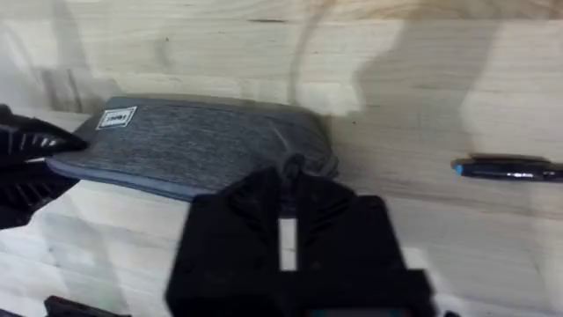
**Question:** How far is the spot at pixel (186, 75) located from the spot at pixel (450, 89)? I need it in metres.
**Answer:** Approximately 0.212 m

**Question:** Let me know the depth of the spot at pixel (470, 32). I need it in metres.
**Answer:** Approximately 0.211 m

**Question:** From the camera, how far is the spot at pixel (186, 75)? I need it in metres.
**Answer:** Approximately 0.284 m

**Question:** The spot at pixel (164, 154) from the spot at pixel (479, 102), distance? I need it in metres.
**Answer:** Approximately 0.224 m

**Question:** Say the depth of the spot at pixel (87, 26). I need it in metres.
**Answer:** Approximately 0.297 m

**Question:** Less than 0.11 m between the lens and the spot at pixel (479, 102)?
**Answer:** No

**Question:** Depth to the spot at pixel (128, 276), please. I need it in metres.
**Answer:** Approximately 0.409 m

